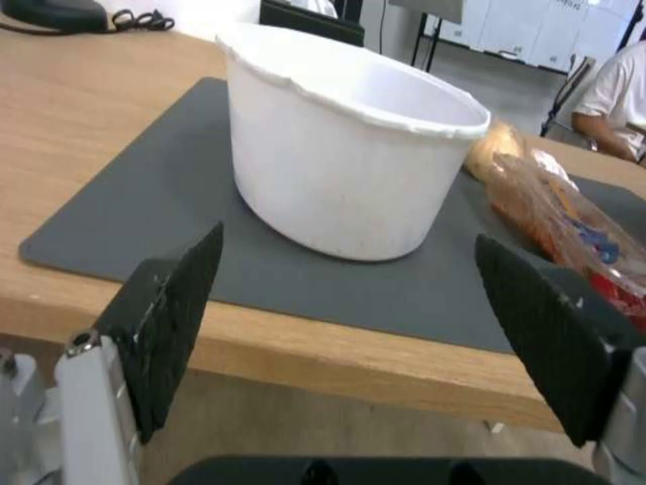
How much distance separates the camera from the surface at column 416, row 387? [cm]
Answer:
Depth: 19.4 cm.
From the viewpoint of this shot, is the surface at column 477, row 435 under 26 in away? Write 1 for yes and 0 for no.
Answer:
0
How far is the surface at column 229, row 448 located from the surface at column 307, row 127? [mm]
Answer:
They're about 910 mm apart.
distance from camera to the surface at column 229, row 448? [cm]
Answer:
Roughly 92.2 cm from the viewpoint.
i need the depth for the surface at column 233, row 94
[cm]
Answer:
Around 22.9 cm.
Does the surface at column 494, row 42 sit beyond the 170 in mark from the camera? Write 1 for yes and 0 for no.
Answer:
0
